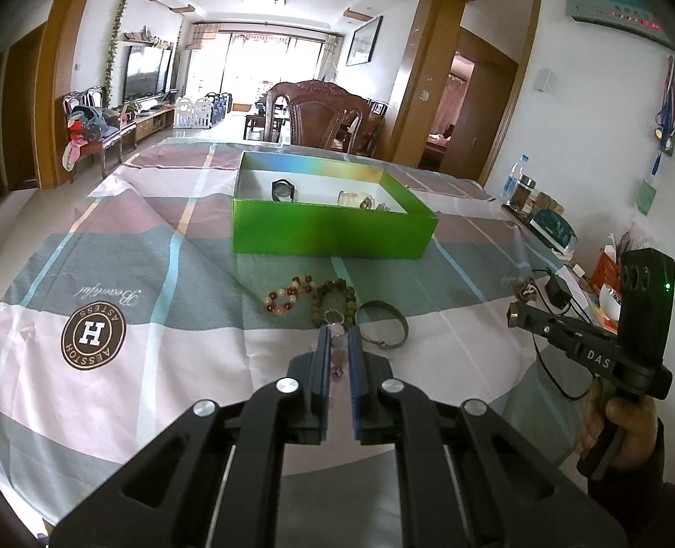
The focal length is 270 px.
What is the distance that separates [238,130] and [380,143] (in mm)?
2978

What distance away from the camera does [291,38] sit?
389.5 centimetres

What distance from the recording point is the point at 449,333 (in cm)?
29.2

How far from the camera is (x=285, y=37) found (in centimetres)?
386.8

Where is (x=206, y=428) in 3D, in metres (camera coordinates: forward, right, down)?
(0.059, -0.036, 0.043)

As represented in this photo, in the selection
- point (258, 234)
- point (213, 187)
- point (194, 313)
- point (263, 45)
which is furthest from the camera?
point (263, 45)

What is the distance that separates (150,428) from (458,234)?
0.590 meters

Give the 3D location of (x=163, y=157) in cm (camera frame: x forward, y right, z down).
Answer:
(51.2, -42.6, -28.3)

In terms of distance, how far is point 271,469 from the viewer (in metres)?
0.048

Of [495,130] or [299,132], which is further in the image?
[495,130]

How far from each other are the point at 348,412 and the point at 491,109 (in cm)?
351.8

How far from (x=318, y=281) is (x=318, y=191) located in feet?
0.781

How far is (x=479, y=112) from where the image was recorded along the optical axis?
253.9cm

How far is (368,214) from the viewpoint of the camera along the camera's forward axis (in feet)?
1.054

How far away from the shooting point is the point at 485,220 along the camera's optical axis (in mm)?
662

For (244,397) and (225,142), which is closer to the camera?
(244,397)

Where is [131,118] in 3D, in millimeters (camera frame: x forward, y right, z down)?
(2321, -2762, -2049)

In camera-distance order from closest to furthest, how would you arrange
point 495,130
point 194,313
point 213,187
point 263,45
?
point 194,313, point 213,187, point 495,130, point 263,45

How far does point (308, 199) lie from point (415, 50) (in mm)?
2328

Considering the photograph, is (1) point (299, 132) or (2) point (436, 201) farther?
(1) point (299, 132)

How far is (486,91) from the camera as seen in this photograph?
7.751 ft

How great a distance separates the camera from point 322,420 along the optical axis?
7.3 cm

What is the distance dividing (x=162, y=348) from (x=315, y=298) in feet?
0.530
